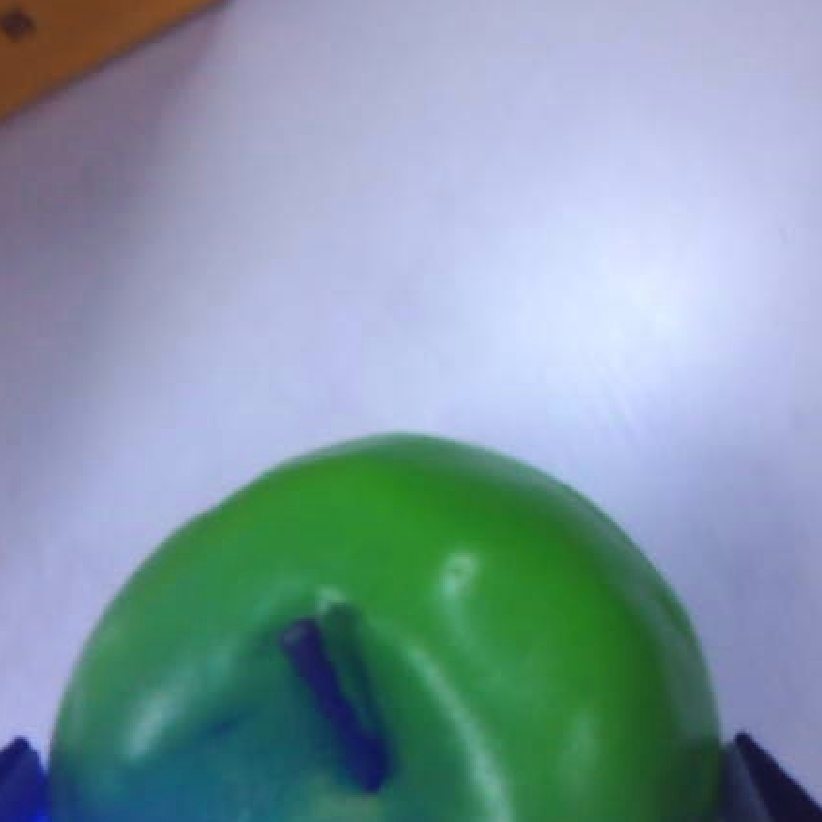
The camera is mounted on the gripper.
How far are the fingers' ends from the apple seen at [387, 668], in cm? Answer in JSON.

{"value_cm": 1.9}

